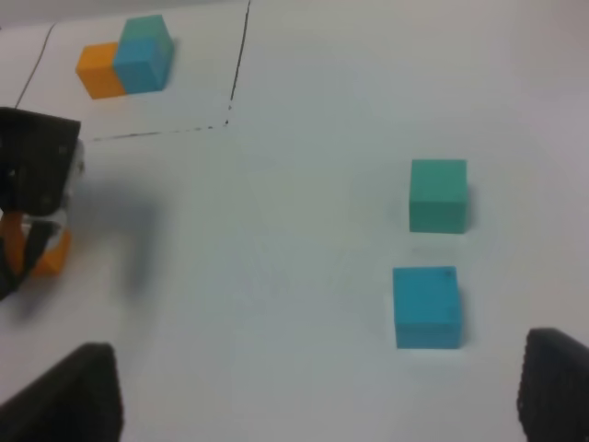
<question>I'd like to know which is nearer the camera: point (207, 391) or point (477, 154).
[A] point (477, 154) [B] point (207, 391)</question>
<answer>B</answer>
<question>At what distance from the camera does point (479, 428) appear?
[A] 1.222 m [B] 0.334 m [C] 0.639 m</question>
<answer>B</answer>
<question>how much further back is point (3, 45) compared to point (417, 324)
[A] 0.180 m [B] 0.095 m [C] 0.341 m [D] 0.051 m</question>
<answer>C</answer>
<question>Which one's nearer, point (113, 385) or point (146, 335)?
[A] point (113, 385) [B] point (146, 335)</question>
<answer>A</answer>
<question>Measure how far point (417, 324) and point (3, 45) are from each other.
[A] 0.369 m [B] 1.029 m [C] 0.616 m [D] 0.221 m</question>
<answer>C</answer>
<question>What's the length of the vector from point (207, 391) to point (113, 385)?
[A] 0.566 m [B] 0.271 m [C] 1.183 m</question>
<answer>B</answer>
